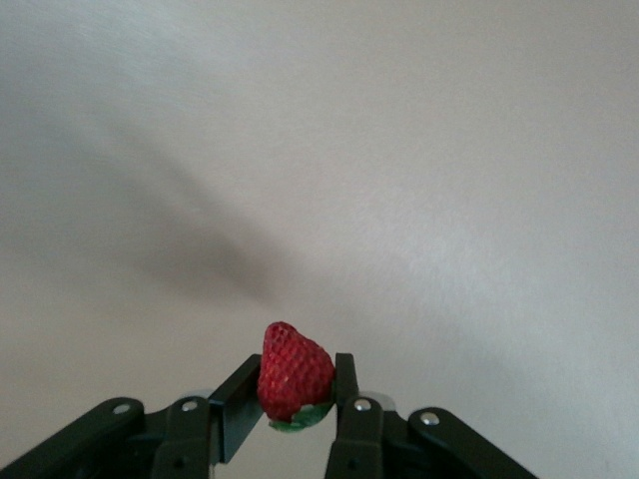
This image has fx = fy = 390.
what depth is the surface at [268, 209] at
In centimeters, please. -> 21.9cm
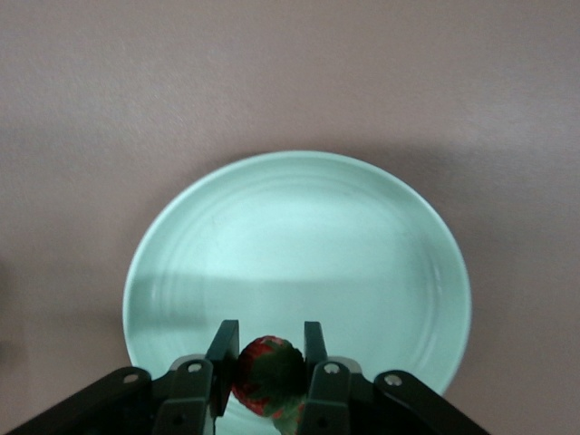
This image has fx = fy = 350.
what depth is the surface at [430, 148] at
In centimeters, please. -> 20.8cm
